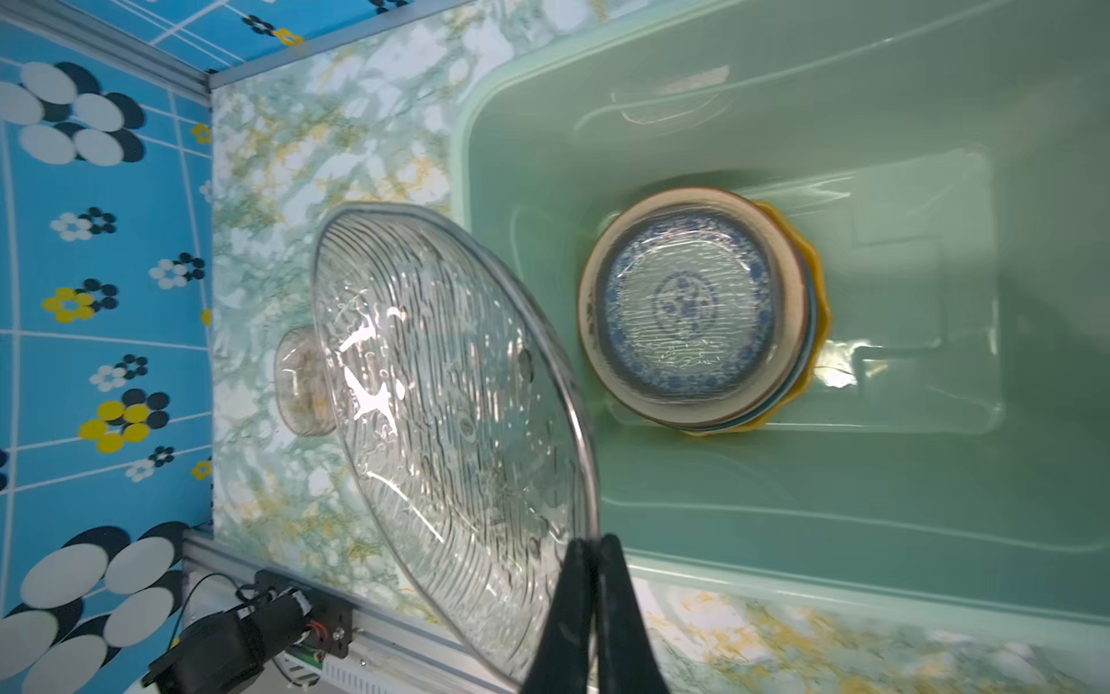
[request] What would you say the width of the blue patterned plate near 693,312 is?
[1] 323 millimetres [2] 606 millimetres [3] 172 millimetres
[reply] 3
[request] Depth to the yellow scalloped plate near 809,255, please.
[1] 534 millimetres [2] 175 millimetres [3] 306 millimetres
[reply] 3
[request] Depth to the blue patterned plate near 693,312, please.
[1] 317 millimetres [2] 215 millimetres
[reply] 1
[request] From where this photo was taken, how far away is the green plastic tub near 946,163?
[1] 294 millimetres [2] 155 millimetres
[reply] 1
